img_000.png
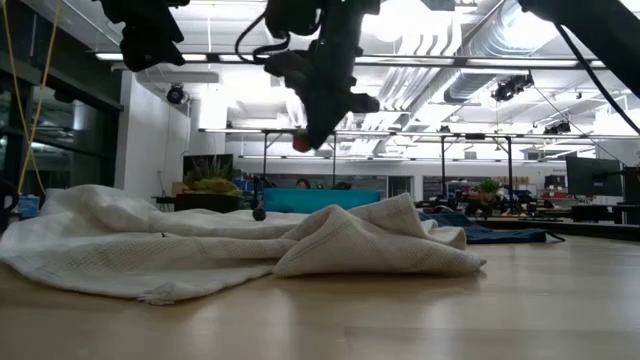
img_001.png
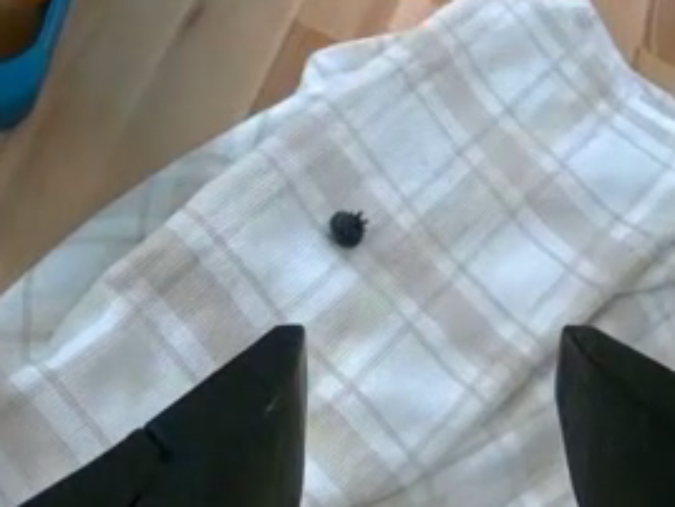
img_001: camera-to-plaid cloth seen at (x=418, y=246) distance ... 343 mm
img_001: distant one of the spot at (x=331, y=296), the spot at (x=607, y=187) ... The spot at (x=607, y=187)
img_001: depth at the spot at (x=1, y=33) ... 294 mm
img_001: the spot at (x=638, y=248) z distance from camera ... 375 mm
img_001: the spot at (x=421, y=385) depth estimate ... 321 mm
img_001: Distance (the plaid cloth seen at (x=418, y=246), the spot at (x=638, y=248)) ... 111 mm
